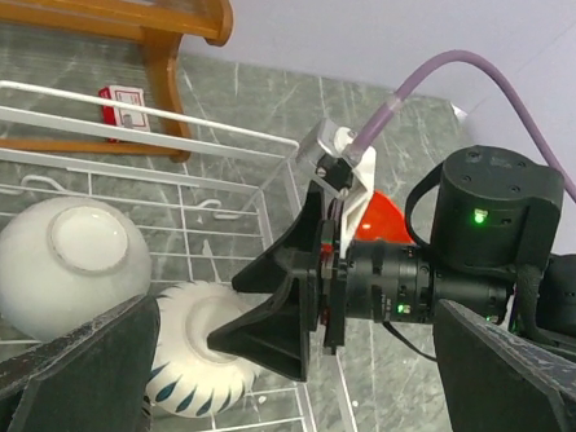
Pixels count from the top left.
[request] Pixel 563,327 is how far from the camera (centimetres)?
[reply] 29.3
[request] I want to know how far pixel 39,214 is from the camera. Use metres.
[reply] 0.374
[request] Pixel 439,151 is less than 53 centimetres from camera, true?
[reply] No
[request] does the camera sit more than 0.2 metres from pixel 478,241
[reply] Yes
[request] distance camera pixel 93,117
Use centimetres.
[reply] 55.0
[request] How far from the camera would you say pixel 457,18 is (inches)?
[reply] 30.6
